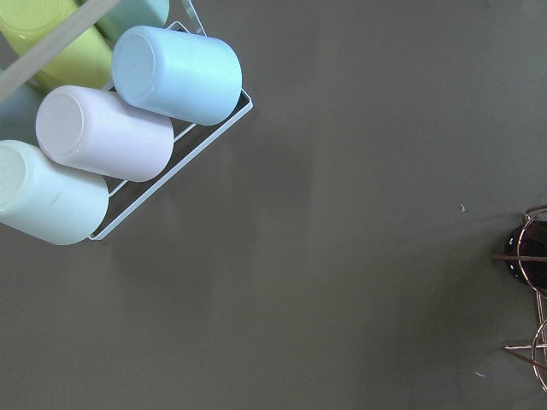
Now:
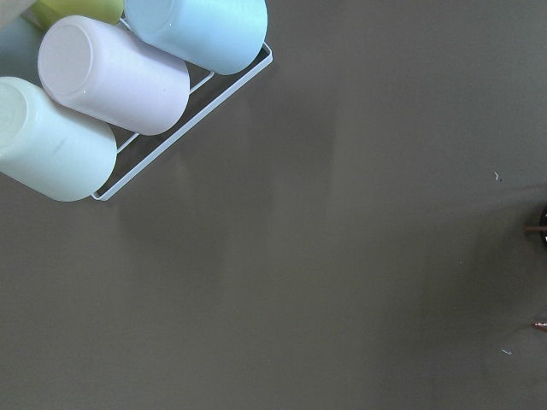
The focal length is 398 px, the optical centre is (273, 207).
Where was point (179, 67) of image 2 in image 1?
[163, 123]
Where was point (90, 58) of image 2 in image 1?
[81, 123]
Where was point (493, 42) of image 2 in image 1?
[454, 84]
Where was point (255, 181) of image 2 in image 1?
[239, 218]
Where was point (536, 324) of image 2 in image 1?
[505, 347]
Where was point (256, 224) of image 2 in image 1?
[241, 258]
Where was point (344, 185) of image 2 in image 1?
[322, 220]
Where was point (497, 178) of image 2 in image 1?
[464, 209]
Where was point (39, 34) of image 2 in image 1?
[38, 96]
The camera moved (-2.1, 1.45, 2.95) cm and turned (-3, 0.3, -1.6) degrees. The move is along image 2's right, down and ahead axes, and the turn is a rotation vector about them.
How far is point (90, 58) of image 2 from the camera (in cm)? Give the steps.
Same point in image 1: (81, 123)
Lens distortion: small
With the camera's turn undone = (81, 123) rotated by (3, -0.3, 1.6) degrees = (79, 95)
Disparity in y = 95 - 58 = 37 px
Pixels from centre = 95 - 207 = -112 px
Depth = (focal length · move down - pixels from centre · move ahead) / disparity = (398 · 1.45 - (-112) · 2.95) / 37 = (577.1 - (-330.4)) / 37 = 907.5 / 37 = 24.5 cm
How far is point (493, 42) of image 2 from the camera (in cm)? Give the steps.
Same point in image 1: (454, 84)
Lens distortion: small
With the camera's turn undone = (454, 84) rotated by (3, -0.3, 1.6) degrees = (458, 66)
Disparity in x = 458 - 493 = -35 px
Pixels from centre = 458 - 273 = 185 px
Depth = (focal length · move right - pixels from centre · move ahead) / disparity = (398 · (-2.1) - 185 · 2.95) / (-35) = (-835.8 - 545.75) / (-35) = -1381.55 / (-35) = 39.5 cm
